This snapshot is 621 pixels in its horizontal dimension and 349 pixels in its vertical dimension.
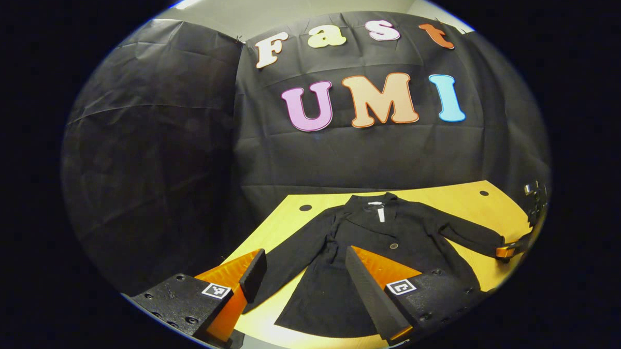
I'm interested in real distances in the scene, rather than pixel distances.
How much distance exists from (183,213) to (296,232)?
49.0 centimetres

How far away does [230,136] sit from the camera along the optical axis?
90.1 cm

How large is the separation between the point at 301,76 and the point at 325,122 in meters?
0.35

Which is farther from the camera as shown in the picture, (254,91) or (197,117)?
(254,91)

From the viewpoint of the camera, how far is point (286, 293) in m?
0.26

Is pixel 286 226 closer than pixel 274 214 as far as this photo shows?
Yes

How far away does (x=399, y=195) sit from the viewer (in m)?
0.61

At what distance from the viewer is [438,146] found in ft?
2.06

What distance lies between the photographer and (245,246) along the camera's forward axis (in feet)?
1.43

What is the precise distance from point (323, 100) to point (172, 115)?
746 millimetres

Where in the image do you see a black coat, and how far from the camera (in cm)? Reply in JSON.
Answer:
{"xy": [387, 232], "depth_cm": 40.5}

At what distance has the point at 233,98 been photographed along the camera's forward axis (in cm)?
88.3

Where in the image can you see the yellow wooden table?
(465, 202)

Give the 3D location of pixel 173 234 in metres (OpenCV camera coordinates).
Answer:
(-0.540, 0.277, 0.430)

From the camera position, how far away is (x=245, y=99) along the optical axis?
908 millimetres

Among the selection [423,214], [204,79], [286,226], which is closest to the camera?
[423,214]

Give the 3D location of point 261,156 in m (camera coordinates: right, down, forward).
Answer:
(-0.304, -0.129, 0.973)

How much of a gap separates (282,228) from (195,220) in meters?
0.42

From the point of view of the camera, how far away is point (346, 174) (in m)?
0.85
